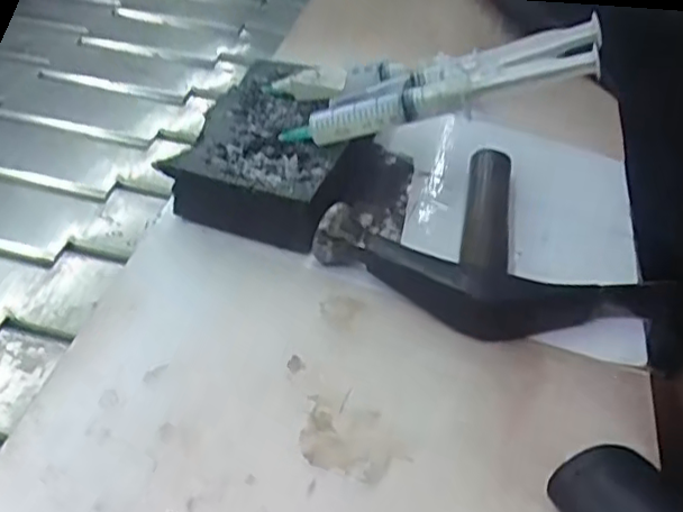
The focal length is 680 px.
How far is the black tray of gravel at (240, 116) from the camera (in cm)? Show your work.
Edges: (308, 68), (173, 203)
Real size ≈ 10.6 cm
Size in the image = √((308 - 173)² + (203 - 68)²) = 191 px
Distance from the camera = focal length × real size / size in the image = 680 × 10.6 / 191 = 37.7 cm
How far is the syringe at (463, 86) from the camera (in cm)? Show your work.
Edges: (278, 139), (600, 58)
Real size ≈ 16.1 cm
Size in the image = √((600 - 278)² + (139 - 58)²) = 332 px
Distance from the camera = focal length × real size / size in the image = 680 × 16.1 / 332 = 33.0 cm
